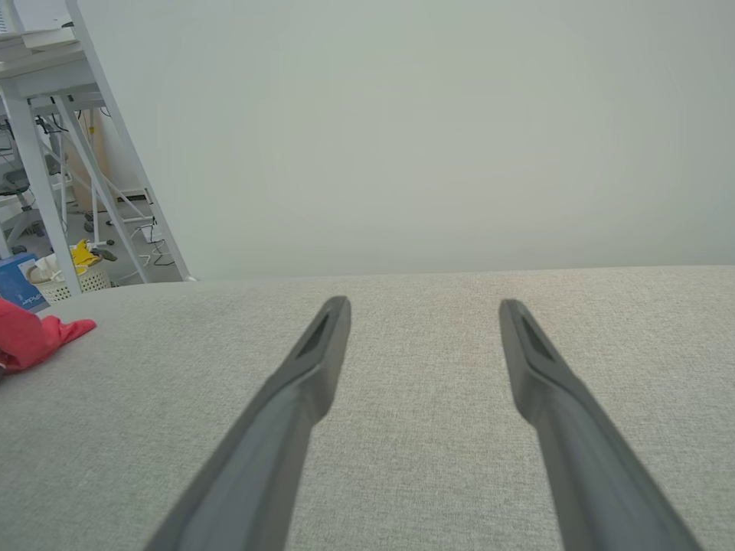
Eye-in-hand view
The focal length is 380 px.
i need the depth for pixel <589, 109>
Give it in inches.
Approx. 20.0 inches.
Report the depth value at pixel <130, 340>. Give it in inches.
Approx. 17.4 inches.
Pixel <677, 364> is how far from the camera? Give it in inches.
Approx. 10.3 inches.
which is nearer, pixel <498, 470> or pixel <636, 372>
Pixel <498, 470>.
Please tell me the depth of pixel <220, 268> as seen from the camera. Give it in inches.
Approx. 35.0 inches.
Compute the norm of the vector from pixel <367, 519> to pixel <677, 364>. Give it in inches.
Approx. 10.0 inches.
